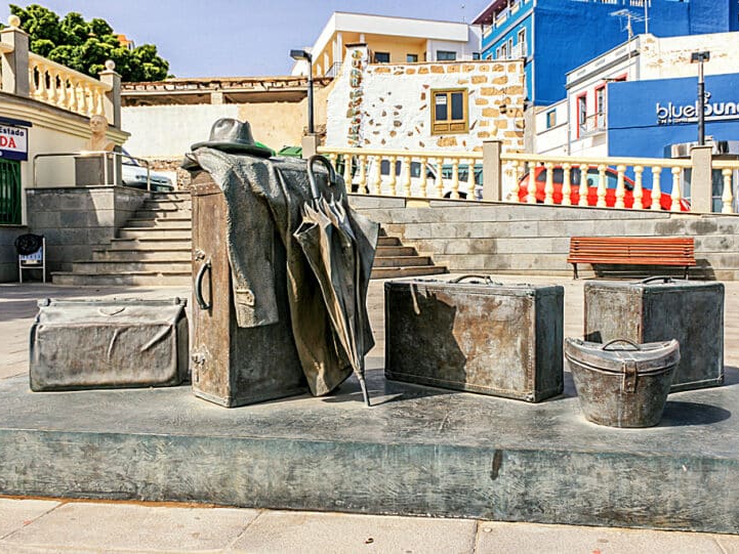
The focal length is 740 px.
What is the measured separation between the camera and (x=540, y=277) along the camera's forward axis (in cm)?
1410

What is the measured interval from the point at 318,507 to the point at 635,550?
119 cm

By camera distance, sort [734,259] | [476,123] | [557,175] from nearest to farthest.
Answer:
1. [734,259]
2. [557,175]
3. [476,123]

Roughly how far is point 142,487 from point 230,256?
1.07 metres

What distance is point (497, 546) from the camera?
2547mm

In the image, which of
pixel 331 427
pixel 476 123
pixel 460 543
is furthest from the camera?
pixel 476 123

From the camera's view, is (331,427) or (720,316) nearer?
(331,427)

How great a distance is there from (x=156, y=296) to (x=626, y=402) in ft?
28.2

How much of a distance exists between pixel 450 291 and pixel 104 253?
12669mm

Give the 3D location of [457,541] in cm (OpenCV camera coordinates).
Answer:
(31, 93, 260)

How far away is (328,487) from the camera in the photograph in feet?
9.56

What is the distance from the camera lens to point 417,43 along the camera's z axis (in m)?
43.5

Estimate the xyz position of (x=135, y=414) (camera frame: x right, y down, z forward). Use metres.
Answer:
(-1.07, 0.63, 3.39)

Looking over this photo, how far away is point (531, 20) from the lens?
118ft

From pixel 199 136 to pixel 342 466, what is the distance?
30235mm

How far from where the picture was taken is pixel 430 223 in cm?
1505

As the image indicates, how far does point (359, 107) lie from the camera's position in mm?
28065

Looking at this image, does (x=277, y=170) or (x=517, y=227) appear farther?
(x=517, y=227)

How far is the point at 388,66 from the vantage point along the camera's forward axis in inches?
1092

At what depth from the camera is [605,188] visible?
1425cm

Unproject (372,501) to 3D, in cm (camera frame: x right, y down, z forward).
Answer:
(1, 88, 289)

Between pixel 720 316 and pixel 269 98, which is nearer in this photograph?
pixel 720 316

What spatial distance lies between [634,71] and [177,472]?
96.6 ft
